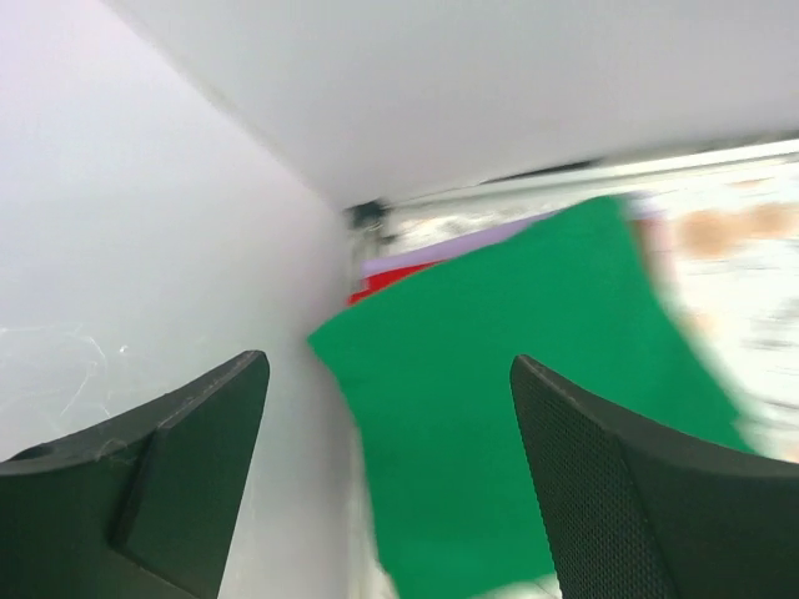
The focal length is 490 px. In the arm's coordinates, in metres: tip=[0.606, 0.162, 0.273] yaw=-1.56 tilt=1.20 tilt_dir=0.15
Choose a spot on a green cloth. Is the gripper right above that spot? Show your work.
Green cloth: at (420, 355)
Spot straight below the gripper: (486, 414)
Offset right in the picture: about -0.046 m
Offset up in the picture: about 0.042 m
Picture right, in the arm's axes = (cos(yaw), sin(yaw)) = (cos(-1.56), sin(-1.56)) = (0.011, -1.000)
Picture up, in the arm's axes = (-sin(yaw), cos(yaw)) = (1.000, 0.011)
Move = offset right * picture right + offset up * picture up = -0.046 * (0.011, -1.000) + 0.042 * (1.000, 0.011) = (0.041, 0.046) m
New position = tip + move = (0.606, 0.162) + (0.041, 0.046) = (0.647, 0.208) m
Distance to move = sqrt(0.041^2 + 0.046^2) = 0.062 m
Lined up (within 0.02 m)? 0.062 >= 0.02, so no
